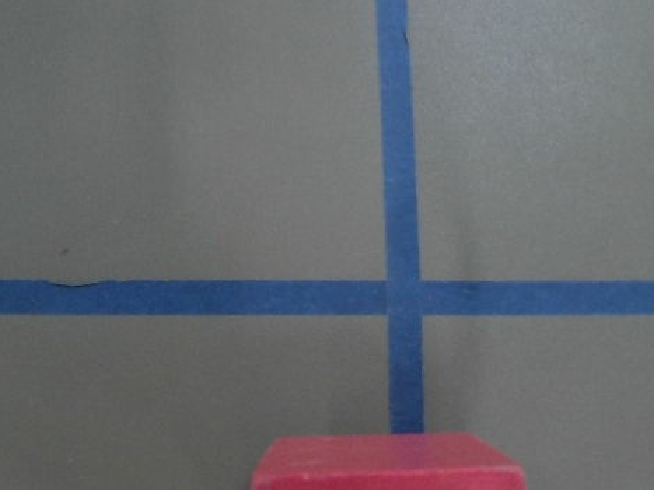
Tell me the distance from the camera to the spot at (220, 293). (in millimeters)
around 191 millimetres

What's the depth to the spot at (256, 371) (millimeters)?
around 188 millimetres

Could you tell me how far apart the spot at (256, 371) and the spot at (45, 4) really are (millimeters)?
around 134 millimetres

Range to the spot at (45, 4) (millimeters)?
around 205 millimetres

Judging from the image, how far is the spot at (220, 293) from the spot at (502, 357) (millimeters)?
around 84 millimetres

How far apart, point to point, are the spot at (594, 286) and the spot at (160, 482) (millimeters)?
around 137 millimetres

Tell me how far into the scene the spot at (20, 304) sits, measured from the camera. (in millimeters)
around 190 millimetres

Please report the distance between the lens and the spot at (594, 286). (in millimeters)
around 192 millimetres

